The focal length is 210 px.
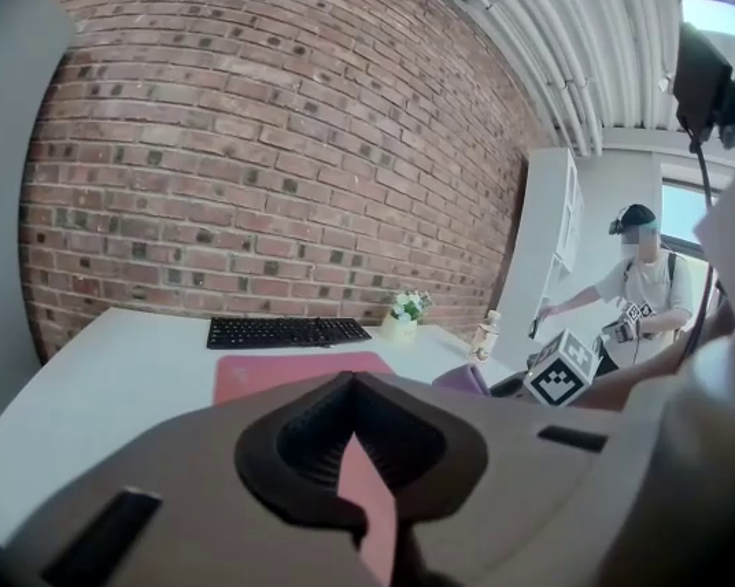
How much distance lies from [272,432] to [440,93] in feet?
3.54

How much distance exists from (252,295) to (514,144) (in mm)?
1657

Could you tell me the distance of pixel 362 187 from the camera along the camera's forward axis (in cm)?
59.8

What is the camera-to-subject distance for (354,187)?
584 mm

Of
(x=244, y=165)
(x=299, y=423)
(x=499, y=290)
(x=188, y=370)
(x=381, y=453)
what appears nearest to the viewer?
(x=299, y=423)

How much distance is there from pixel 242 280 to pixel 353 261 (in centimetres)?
34.6

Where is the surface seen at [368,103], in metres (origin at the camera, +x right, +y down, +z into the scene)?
(0.012, -0.597, 0.499)

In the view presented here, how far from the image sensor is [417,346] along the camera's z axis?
27.52 inches

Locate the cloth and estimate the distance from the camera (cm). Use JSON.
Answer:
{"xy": [465, 375], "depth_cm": 34.0}

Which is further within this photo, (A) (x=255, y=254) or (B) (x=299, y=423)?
(A) (x=255, y=254)

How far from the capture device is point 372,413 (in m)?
0.09

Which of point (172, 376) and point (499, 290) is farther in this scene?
point (499, 290)

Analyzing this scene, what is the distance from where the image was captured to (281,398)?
3.13 inches

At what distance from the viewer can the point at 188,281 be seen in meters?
0.43

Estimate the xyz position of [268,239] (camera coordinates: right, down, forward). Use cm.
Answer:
(-26.9, -14.5, 51.0)

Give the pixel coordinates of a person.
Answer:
(638, 290)

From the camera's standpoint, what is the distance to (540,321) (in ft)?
3.43

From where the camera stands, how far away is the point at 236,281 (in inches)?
19.80

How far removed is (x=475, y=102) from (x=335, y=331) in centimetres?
122.4
